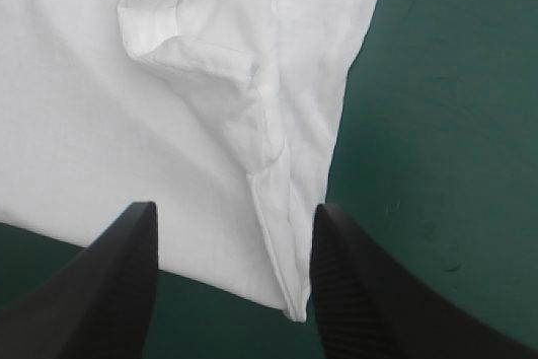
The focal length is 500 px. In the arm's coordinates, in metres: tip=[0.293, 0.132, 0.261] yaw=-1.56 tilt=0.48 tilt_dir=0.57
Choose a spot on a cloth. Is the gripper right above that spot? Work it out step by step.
Cloth: at (119, 47)
Where the gripper would land: (307, 176)
Error right in the picture ≈ -0.118 m
Error up in the picture ≈ 0.075 m
Picture right, in the arm's axes = (cos(yaw), sin(yaw)) = (cos(-1.56), sin(-1.56)) = (0.011, -1.000)
Picture up, in the arm's axes = (-sin(yaw), cos(yaw)) = (1.000, 0.011)
Move = error right * picture right + error up * picture up = -0.118 * (0.011, -1.000) + 0.075 * (1.000, 0.011) = (0.074, 0.119) m
New position = tip + move = (0.293, 0.132) + (0.074, 0.119) = (0.367, 0.251) m
Length of the move = sqrt(0.074^2 + 0.119^2) = 0.140 m
Lined up (within 0.02 m)? 0.140 >= 0.02, so no
